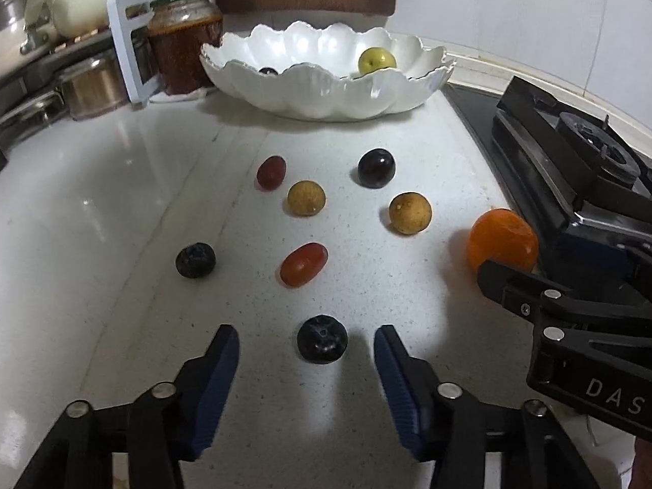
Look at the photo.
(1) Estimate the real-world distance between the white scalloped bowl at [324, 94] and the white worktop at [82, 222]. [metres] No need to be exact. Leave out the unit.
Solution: 0.22
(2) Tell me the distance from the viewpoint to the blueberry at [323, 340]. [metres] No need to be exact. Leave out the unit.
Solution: 0.13
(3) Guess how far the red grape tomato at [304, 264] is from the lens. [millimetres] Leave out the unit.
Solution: 158
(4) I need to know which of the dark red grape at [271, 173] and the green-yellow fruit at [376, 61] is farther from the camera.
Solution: green-yellow fruit
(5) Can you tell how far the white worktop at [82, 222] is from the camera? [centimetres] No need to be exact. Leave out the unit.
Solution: 21
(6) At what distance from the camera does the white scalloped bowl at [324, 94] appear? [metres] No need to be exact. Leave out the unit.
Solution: 0.23
